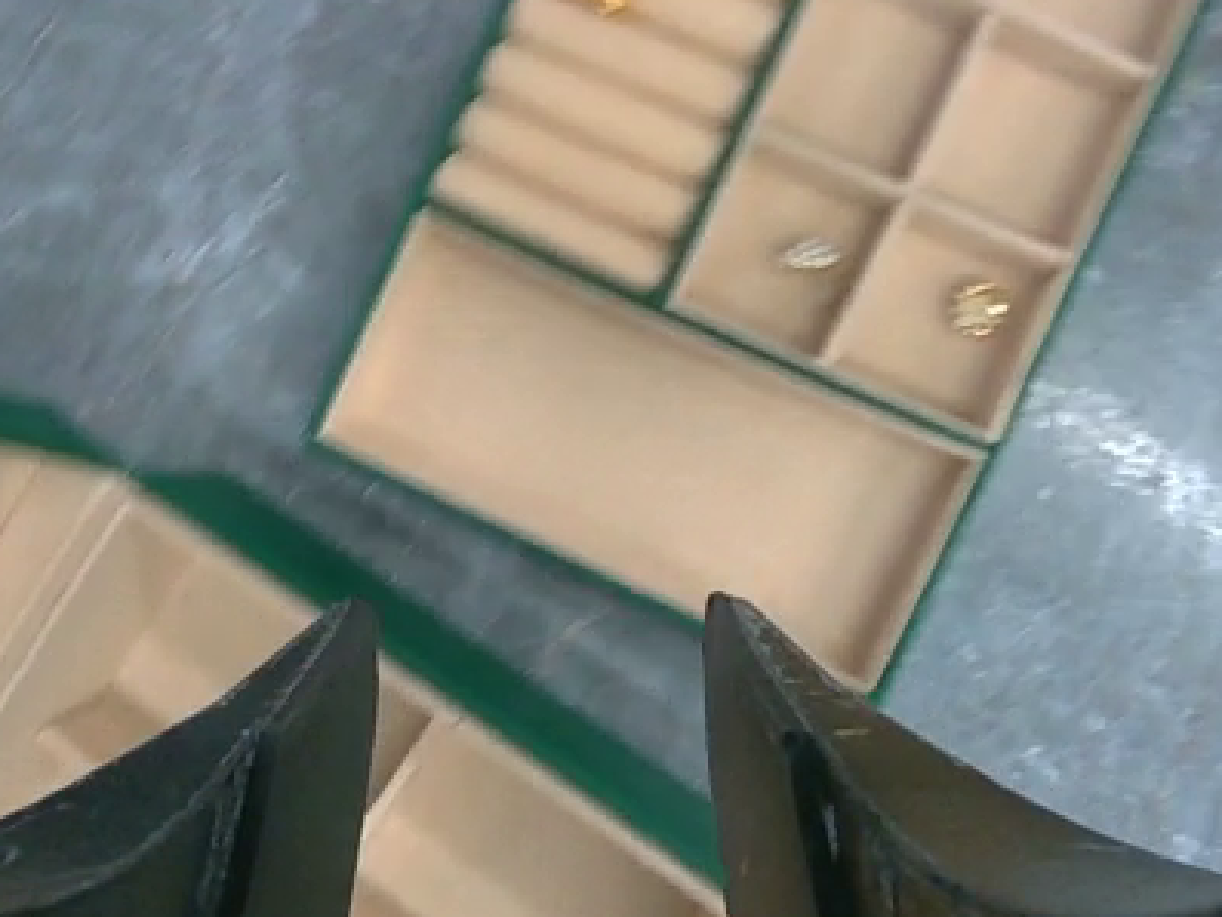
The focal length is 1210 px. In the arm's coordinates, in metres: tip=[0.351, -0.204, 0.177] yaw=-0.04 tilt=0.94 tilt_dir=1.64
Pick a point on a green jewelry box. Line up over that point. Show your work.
Green jewelry box: pixel (817, 87)
Going straight down, the gripper lands at: (640, 578)
Error right in the picture ≈ 0.046 m
Error up in the picture ≈ 0.124 m
Picture right, in the arm's axes = (cos(yaw), sin(yaw)) = (cos(-0.04), sin(-0.04)) = (0.999, -0.040)
Picture up, in the arm's axes = (-sin(yaw), cos(yaw)) = (0.040, 0.999)
Move = error right × picture right + error up × picture up = 0.046 × (0.999, -0.040) + 0.124 × (0.040, 0.999) = (0.051, 0.122) m
Target = tip + move = (0.351, -0.204) + (0.051, 0.122) = (0.402, -0.082) m
Length of the move = √(0.051² + 0.122²) = 0.132 m
Lined up before the move (within 0.02 m)? 0.132 ≥ 0.02, so no
